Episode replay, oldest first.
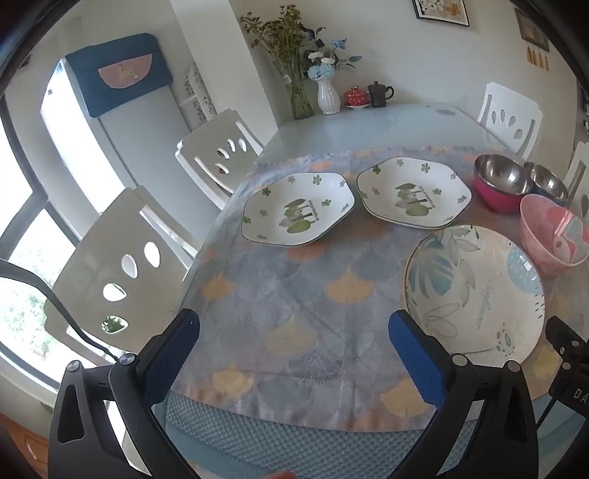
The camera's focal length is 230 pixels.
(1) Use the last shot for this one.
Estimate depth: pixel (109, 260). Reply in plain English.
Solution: The depth of pixel (109, 260) is 328 millimetres.
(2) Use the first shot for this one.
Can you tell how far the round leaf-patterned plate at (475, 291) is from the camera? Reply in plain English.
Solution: The estimated depth of the round leaf-patterned plate at (475, 291) from the camera is 205 millimetres.
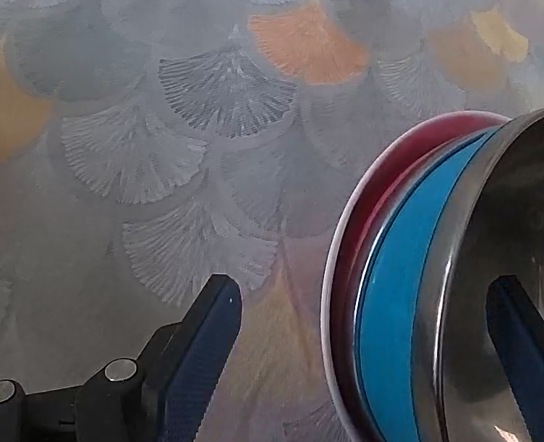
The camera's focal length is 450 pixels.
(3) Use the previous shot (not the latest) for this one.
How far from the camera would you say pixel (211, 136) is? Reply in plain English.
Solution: The image puts pixel (211, 136) at a depth of 605 millimetres.
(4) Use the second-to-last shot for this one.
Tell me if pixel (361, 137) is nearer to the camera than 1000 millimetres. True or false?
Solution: True
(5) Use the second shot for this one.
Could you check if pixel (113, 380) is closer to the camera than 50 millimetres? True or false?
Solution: False
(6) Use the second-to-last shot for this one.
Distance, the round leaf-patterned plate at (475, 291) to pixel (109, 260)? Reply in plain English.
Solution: In the real scene, the round leaf-patterned plate at (475, 291) and pixel (109, 260) are separated by 586 millimetres, point to point.
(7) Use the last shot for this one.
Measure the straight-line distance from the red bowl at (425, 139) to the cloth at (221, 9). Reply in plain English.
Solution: The red bowl at (425, 139) and the cloth at (221, 9) are 112 millimetres apart.
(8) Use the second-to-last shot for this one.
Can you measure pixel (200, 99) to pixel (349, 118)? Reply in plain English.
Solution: As the crow flies, pixel (200, 99) to pixel (349, 118) is 612 millimetres.
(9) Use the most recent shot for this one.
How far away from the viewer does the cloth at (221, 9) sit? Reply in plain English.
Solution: The scene depth at the cloth at (221, 9) is 181 millimetres.
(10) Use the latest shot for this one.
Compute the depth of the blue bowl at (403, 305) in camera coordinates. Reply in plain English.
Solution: The distance from the camera to the blue bowl at (403, 305) is 87 millimetres.
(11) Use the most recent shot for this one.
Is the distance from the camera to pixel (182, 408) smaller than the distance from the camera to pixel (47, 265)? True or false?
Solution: True
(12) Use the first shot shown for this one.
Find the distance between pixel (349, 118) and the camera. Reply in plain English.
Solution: The distance from the camera to pixel (349, 118) comes out to 733 millimetres.
